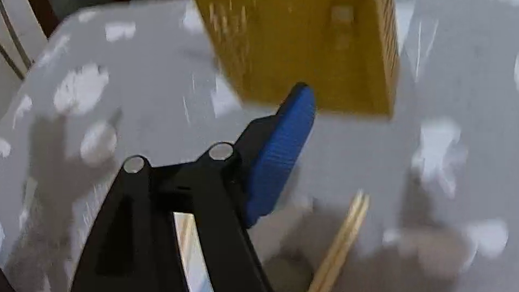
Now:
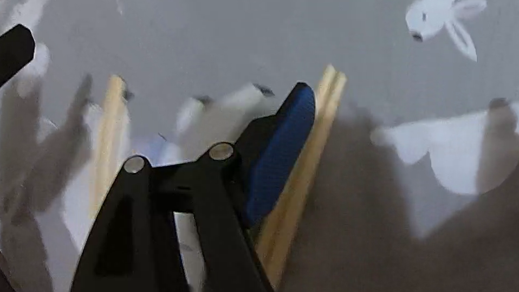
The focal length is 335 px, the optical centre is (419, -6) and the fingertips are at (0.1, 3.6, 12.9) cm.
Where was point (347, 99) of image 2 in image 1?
[370, 215]
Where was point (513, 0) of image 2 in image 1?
[489, 152]
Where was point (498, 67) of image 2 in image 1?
[479, 202]
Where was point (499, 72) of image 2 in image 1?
[480, 205]
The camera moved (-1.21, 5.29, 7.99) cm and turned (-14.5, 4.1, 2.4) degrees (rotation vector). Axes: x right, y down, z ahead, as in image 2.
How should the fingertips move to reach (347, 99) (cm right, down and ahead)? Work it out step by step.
Same point in image 1: (370, 215)
Lens distortion: too large to triangulate
Estimated depth ~ 13.9 cm
Right of the camera ~ -3.1 cm
Down from the camera ~ 4.6 cm
From the fingertips = (right, down, depth) - fingertips = (-3.1, 4.6, 13.9) - (0.1, 3.6, 12.9) = (-3.2, 1.0, 1.0) cm
Is that point where the fingertips would close? maybe
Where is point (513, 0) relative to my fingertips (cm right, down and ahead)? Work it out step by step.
Same point in image 1: (489, 152)
Lens distortion: too large to triangulate
Estimated depth ~ 17.6 cm
Right of the camera ~ 5.1 cm
Down from the camera ~ 0.4 cm
From the fingertips = (right, down, depth) - fingertips = (5.1, 0.4, 17.6) - (0.1, 3.6, 12.9) = (5.0, -3.2, 4.7) cm
Is that point where the fingertips would close? no
